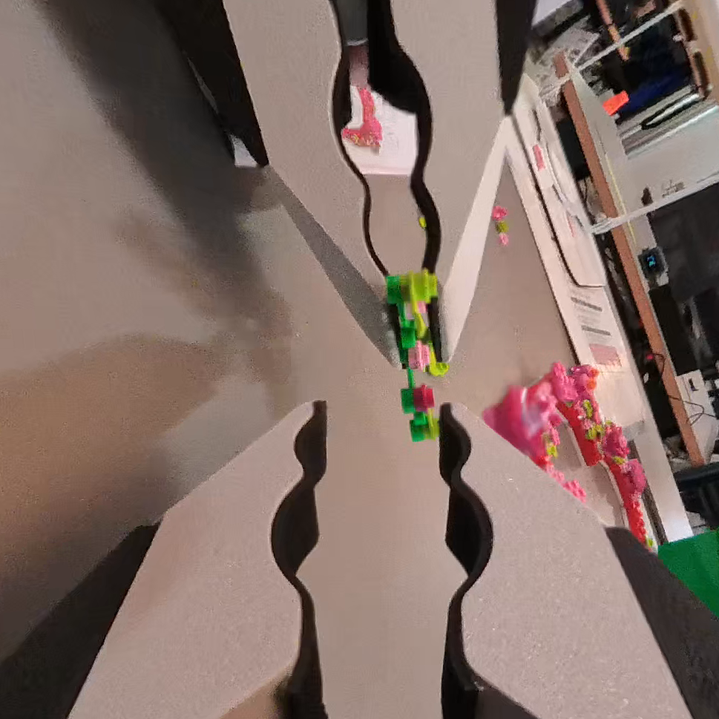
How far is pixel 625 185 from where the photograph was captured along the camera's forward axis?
1.992 m

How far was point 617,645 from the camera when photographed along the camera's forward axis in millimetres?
68

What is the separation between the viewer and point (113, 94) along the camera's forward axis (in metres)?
0.181

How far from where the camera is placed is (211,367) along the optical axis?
6.59 inches

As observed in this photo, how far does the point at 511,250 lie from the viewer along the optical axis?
1.413 ft

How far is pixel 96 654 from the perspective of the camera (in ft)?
0.231

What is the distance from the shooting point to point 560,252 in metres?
0.546

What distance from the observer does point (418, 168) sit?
0.555ft

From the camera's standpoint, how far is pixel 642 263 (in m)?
1.714
